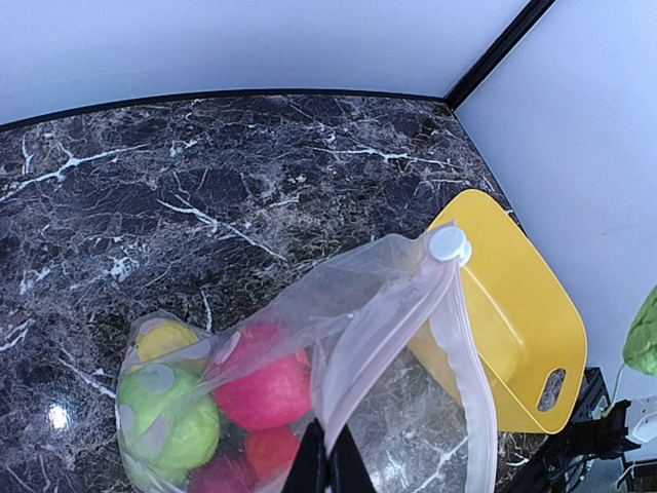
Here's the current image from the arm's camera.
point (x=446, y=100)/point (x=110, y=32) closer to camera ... point (x=110, y=32)
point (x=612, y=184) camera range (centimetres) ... 51.5
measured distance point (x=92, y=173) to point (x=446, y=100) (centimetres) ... 77.3
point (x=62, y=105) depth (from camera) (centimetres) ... 38.5
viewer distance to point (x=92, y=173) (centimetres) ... 36.5
